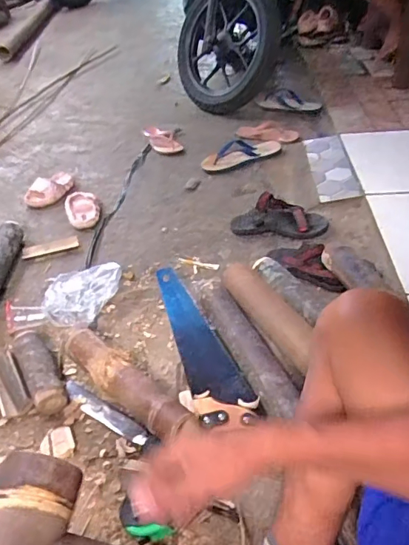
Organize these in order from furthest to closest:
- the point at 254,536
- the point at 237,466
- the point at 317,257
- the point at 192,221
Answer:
the point at 192,221
the point at 317,257
the point at 254,536
the point at 237,466

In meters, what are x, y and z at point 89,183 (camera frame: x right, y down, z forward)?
(-0.361, -0.283, 1.512)

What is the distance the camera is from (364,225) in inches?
48.52

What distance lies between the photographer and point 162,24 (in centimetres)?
239.5

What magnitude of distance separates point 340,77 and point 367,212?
0.878 metres

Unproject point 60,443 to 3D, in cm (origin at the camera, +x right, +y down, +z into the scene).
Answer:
(-24.9, 29.6, 82.4)

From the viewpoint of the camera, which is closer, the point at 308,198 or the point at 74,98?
the point at 308,198

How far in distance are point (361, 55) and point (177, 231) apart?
1.354 m

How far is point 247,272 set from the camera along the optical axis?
1.012 metres

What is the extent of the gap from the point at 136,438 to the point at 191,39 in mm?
1592

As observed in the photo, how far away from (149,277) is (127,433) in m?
0.424

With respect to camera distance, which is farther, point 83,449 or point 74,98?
point 74,98

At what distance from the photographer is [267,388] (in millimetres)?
795

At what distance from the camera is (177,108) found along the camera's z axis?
6.257ft

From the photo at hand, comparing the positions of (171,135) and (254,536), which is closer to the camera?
(254,536)

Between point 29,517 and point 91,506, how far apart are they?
1.299ft

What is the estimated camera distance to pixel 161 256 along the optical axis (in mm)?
1242

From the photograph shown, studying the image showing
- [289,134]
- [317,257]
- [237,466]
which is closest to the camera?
[237,466]

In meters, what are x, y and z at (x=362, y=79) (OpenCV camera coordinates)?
(0.632, -0.768, 1.862)

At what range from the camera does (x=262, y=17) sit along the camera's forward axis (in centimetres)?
186.8

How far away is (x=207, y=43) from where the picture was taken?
1.816 m

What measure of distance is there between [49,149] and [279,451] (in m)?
1.532

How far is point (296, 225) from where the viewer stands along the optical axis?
4.082ft
